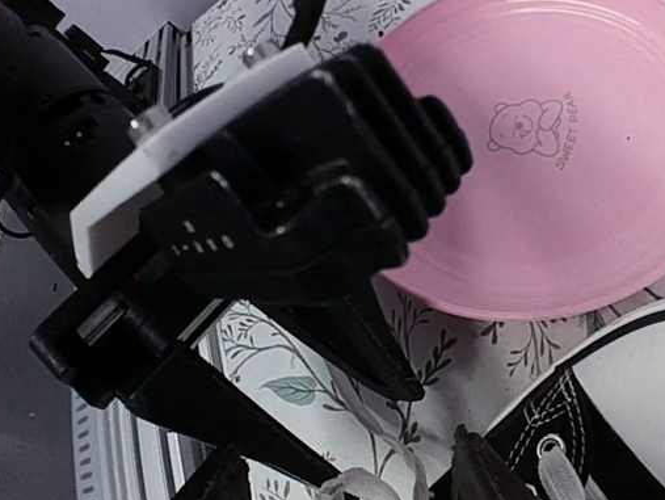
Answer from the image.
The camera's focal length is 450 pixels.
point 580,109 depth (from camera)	18.1 centimetres
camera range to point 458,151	6.2 centimetres
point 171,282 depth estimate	10.9 centimetres
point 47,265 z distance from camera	42.8 centimetres
